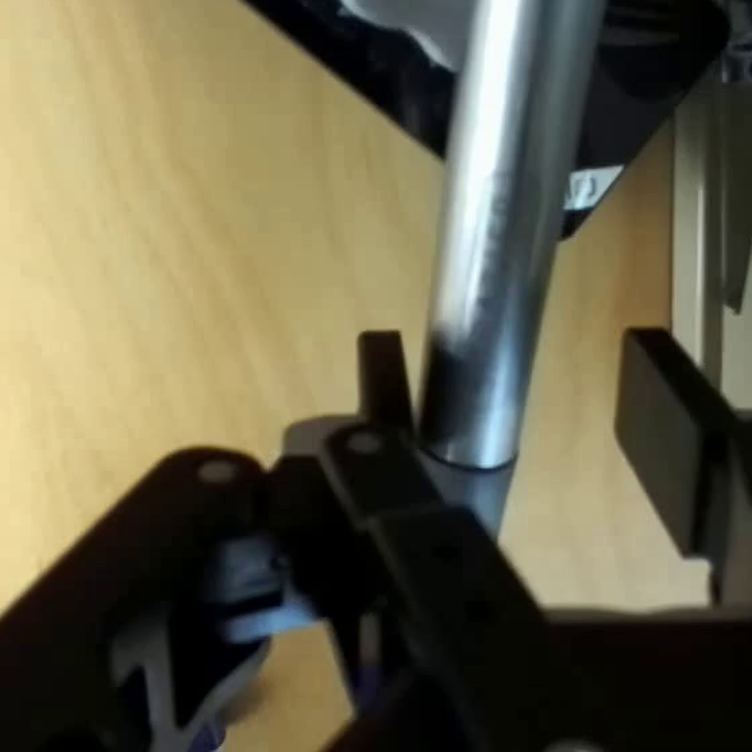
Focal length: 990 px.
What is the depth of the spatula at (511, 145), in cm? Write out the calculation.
Real size ≈ 1.8 cm
Edges: (450, 136), (574, 156)
Size in pixels = √((574 - 450)² + (156 - 136)²) = 126 px
Distance from the camera = focal length · real size / size in pixels = 990 · 1.8 / 126 = 14.1 cm
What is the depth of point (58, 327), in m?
0.211
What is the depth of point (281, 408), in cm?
22.0
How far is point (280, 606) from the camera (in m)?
0.120
